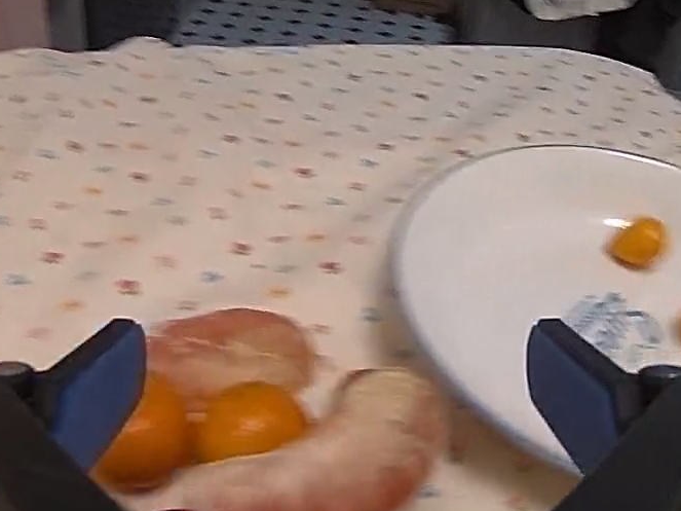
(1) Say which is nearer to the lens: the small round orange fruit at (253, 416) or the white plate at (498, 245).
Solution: the small round orange fruit
